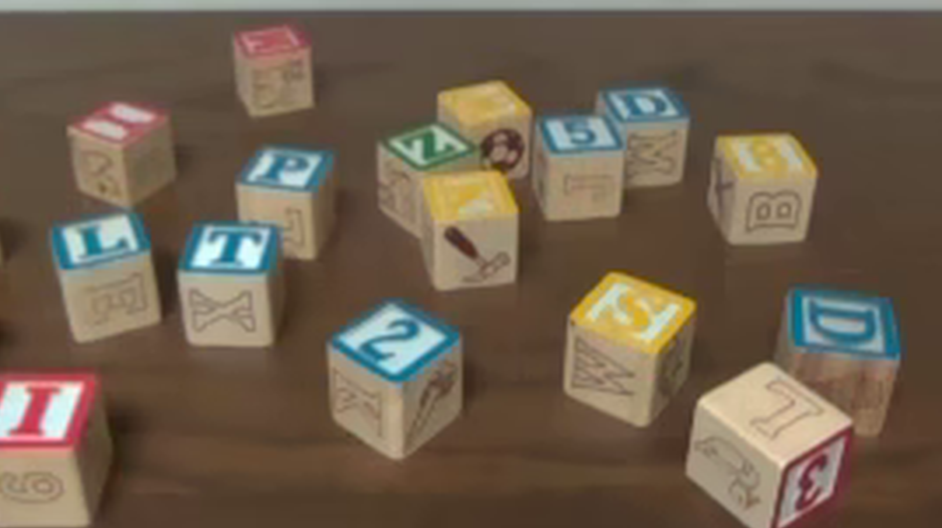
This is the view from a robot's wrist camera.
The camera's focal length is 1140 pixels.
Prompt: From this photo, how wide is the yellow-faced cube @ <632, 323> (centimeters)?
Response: Roughly 4.0 centimeters.

